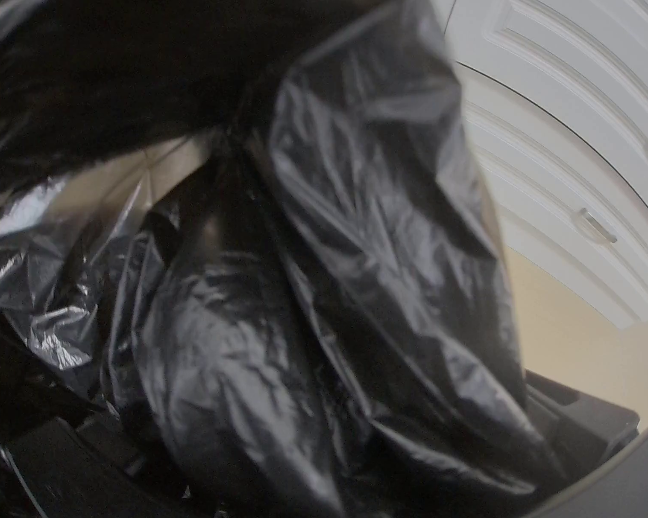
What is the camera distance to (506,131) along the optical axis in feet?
0.782

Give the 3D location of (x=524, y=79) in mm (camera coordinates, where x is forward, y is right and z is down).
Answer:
(165, 262, -244)

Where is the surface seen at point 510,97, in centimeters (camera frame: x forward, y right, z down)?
(19.9, 25.9, -23.2)

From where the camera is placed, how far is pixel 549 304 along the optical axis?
1.019 feet

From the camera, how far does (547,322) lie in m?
0.291

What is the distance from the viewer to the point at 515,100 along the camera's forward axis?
196mm

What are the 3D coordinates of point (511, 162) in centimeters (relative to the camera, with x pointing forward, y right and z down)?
(26.4, 30.4, -15.7)

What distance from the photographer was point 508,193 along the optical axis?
0.984 ft

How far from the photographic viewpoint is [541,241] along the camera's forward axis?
0.317 meters

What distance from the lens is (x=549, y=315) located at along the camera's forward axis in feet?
0.974

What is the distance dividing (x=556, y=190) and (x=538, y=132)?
0.358ft

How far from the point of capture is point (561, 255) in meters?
0.302

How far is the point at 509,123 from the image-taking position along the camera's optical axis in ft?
0.745
